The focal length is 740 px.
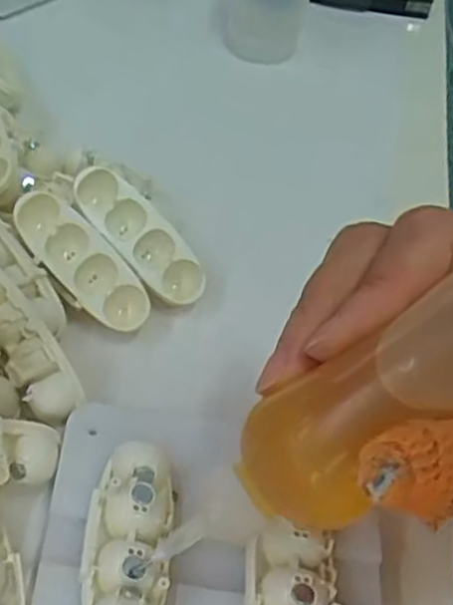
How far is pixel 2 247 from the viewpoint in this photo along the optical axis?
0.873ft

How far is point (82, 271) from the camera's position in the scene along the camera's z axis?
0.906 feet

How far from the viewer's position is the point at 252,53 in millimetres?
439

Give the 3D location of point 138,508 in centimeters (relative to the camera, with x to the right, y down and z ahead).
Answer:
(-2.5, 5.8, 20.4)

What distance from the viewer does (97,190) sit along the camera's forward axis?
11.45 inches

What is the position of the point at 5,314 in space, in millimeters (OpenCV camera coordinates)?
(-77, 4, 246)

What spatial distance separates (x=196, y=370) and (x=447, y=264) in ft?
0.385

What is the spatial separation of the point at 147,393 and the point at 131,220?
0.070 meters

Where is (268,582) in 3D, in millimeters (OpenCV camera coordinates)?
(11, 78, 206)

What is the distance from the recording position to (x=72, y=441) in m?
0.231

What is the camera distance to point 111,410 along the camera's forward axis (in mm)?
239

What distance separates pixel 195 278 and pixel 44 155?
0.314ft

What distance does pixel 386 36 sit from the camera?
48.1 cm

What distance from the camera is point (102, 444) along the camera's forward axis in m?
0.230

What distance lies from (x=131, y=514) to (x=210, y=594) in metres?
0.032

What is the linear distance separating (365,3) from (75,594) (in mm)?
388

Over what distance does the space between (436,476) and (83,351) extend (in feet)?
0.492

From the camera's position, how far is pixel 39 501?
0.231 meters
